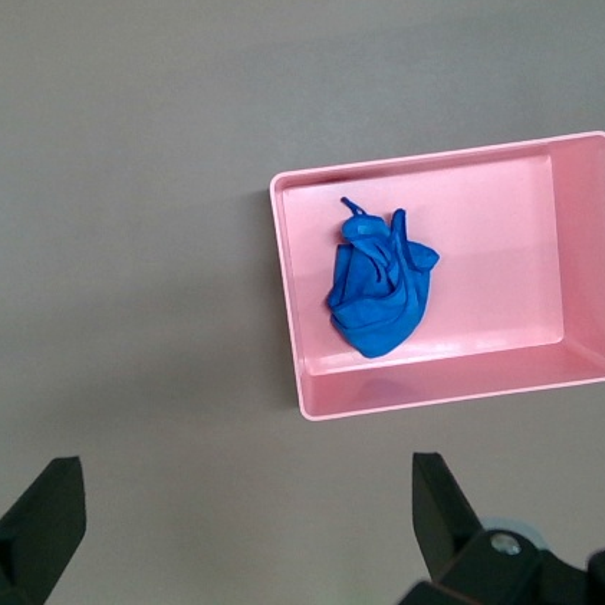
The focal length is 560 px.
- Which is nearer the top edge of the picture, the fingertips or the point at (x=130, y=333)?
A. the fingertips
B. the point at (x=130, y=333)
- B. the point at (x=130, y=333)
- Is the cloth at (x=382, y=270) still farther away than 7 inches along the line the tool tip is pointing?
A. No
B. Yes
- B. Yes
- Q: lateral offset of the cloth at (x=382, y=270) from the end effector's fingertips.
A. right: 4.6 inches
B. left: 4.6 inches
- A. right: 4.6 inches
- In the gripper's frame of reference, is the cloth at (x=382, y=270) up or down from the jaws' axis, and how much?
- up: 0.1 inches
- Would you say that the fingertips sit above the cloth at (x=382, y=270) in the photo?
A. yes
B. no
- B. no
